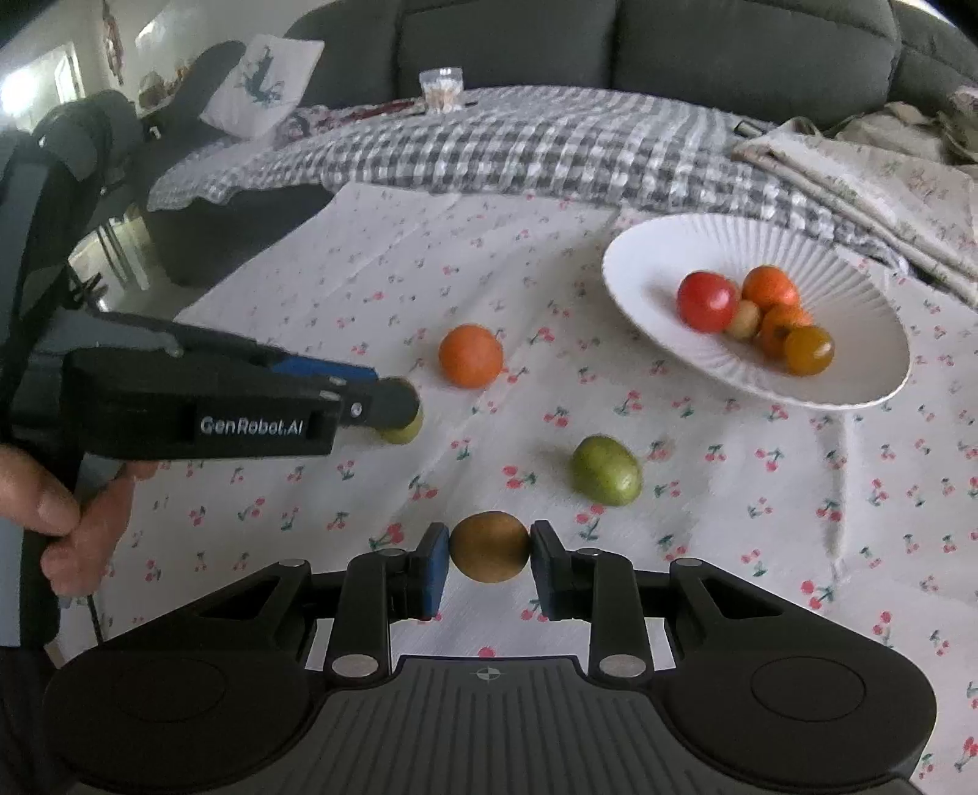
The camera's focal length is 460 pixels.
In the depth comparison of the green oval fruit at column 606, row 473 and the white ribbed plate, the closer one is the green oval fruit.
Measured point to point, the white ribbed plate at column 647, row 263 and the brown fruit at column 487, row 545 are 0.240 m apart.
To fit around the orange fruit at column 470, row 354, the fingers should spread 0.036 m.
